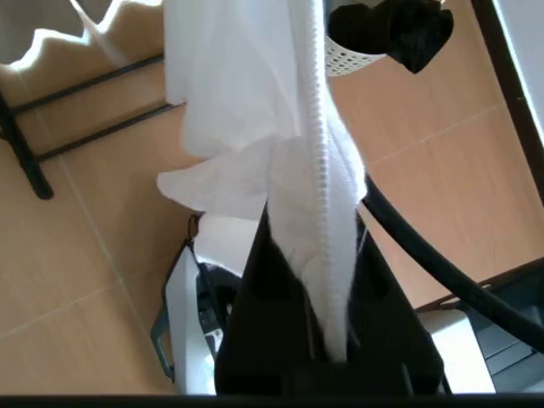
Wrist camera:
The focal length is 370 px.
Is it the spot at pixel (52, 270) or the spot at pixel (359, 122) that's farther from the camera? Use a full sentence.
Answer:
Of the spot at pixel (52, 270) and the spot at pixel (359, 122), the more distant from the viewpoint is the spot at pixel (359, 122).
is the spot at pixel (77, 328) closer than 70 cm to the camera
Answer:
no
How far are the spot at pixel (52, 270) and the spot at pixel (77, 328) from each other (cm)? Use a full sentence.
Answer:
Measured point to point, the spot at pixel (52, 270) and the spot at pixel (77, 328) are 20 cm apart.
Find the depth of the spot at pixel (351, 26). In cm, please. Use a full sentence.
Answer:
The range from the camera to the spot at pixel (351, 26) is 114 cm.
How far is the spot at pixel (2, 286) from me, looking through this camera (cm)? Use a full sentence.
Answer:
The range from the camera to the spot at pixel (2, 286) is 114 cm.
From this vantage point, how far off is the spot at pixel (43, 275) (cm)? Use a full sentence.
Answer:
The camera sees the spot at pixel (43, 275) at a depth of 117 cm.
